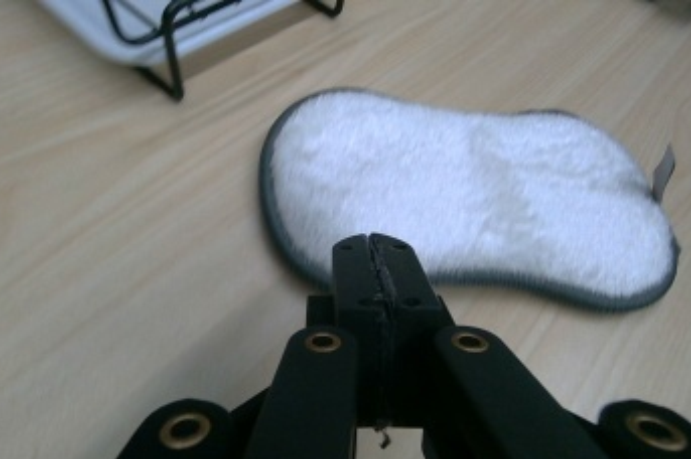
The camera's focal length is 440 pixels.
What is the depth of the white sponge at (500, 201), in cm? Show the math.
Real span: about 18.0 cm
Opposite edges: (261, 179), (666, 217)
Span in the image = sqrt((666 - 261)^2 + (217 - 179)^2) = 407 px
Depth = focal length * real span / span in the image = 440 * 18.0 / 407 = 19.5 cm
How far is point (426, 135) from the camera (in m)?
0.19
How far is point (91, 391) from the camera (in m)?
0.13
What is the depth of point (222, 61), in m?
0.21
